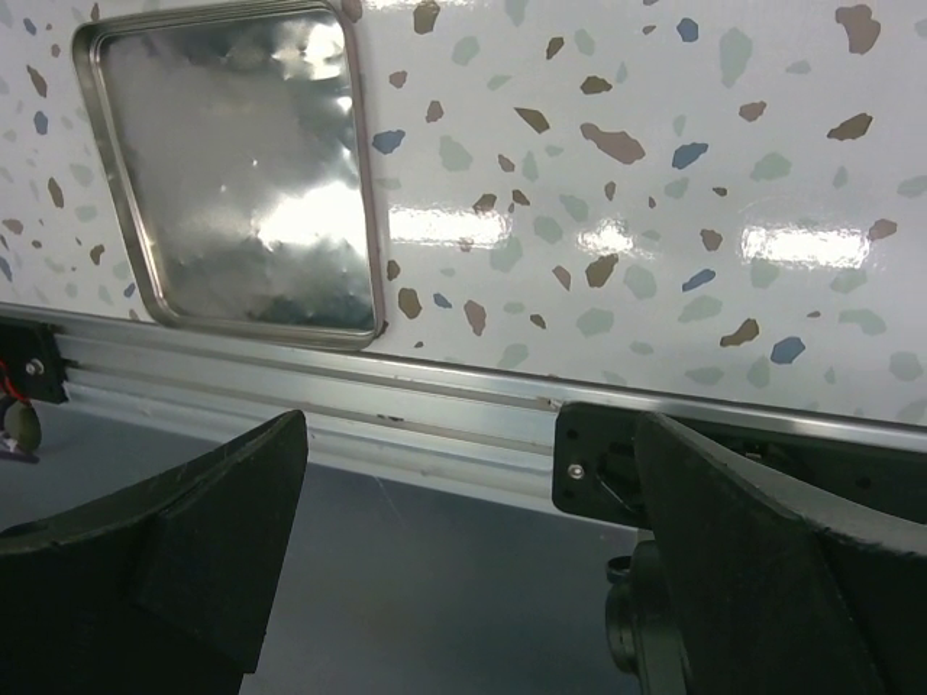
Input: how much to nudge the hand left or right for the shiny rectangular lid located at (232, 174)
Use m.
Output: left: 0.143 m
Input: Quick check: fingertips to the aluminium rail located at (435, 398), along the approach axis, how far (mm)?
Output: around 122 mm
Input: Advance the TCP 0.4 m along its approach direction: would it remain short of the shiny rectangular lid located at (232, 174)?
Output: no
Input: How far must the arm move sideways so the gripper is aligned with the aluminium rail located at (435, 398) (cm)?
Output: left: 2.3 cm
